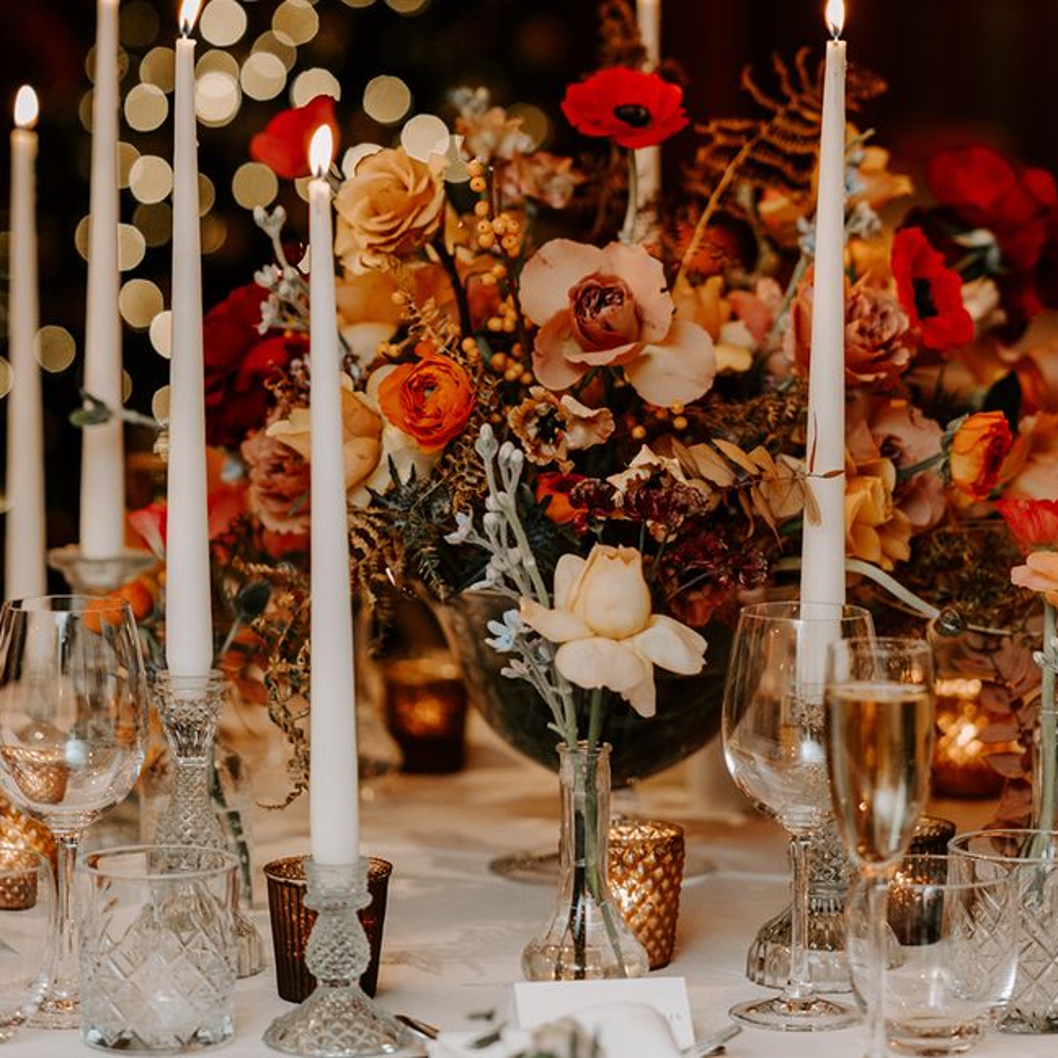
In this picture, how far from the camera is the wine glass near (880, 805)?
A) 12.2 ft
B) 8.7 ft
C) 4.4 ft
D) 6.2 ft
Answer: C)
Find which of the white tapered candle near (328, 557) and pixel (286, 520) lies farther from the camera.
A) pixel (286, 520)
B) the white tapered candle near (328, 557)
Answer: A)
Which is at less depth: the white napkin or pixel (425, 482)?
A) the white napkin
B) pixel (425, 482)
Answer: A)
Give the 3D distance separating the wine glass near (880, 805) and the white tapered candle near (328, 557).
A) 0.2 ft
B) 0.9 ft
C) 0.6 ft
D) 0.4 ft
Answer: B)
